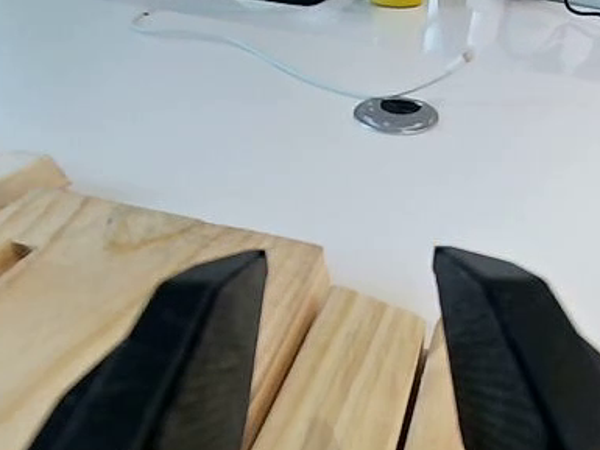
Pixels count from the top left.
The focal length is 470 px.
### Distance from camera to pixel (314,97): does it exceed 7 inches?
Yes

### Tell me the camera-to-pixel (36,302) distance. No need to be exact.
Roughly 6 inches.

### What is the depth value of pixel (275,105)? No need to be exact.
About 13 inches.

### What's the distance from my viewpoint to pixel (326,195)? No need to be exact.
Depth: 10 inches.

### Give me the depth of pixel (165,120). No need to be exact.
That's 13 inches.

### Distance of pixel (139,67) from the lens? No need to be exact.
Roughly 16 inches from the viewpoint.

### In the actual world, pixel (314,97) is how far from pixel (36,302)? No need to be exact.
About 10 inches, straight-line.

